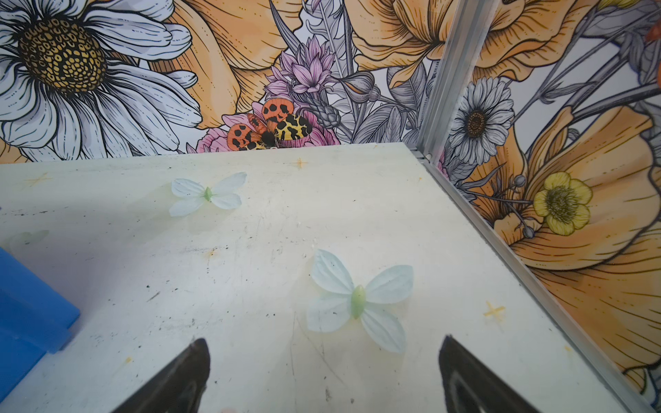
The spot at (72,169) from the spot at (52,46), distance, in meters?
0.155 metres

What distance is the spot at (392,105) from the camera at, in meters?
0.424 metres

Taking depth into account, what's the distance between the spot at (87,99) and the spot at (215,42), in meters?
0.216 metres

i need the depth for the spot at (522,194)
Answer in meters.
0.302 metres

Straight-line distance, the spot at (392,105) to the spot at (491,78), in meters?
0.148 metres

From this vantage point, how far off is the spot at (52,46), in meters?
0.309 metres

